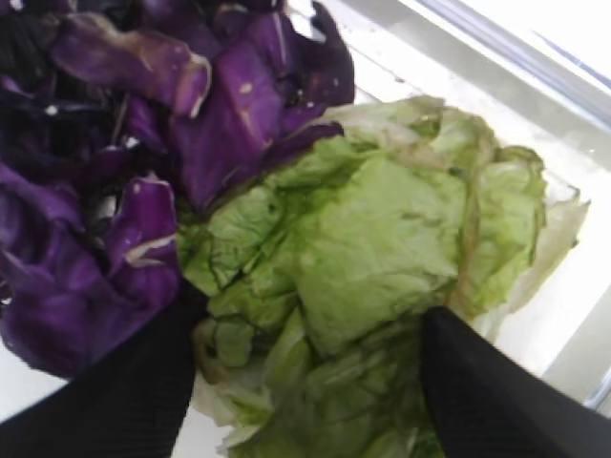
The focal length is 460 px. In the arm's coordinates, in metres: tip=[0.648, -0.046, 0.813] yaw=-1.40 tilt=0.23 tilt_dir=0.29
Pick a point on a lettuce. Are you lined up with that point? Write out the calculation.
Lettuce: at (363, 248)
Spot straight below the gripper: (307, 343)
Error right in the image: about 0.012 m
Error up in the image: about 0.028 m
Image right, in the arm's axes = (cos(yaw), sin(yaw)) = (cos(-1.40), sin(-1.40)) = (0.170, -0.985)
Image up, in the arm's axes = (-sin(yaw), cos(yaw)) = (0.985, 0.170)
Move = error right * image right + error up * image up = 0.012 * (0.170, -0.985) + 0.028 * (0.985, 0.170) = (0.030, -0.007) m
Goal = tip + move = (0.648, -0.046) + (0.030, -0.007) = (0.678, -0.053) m
Length of the move = sqrt(0.030^2 + (-0.007)^2) = 0.031 m
Lined up (within 0.02 m)? 0.031 >= 0.02, so no
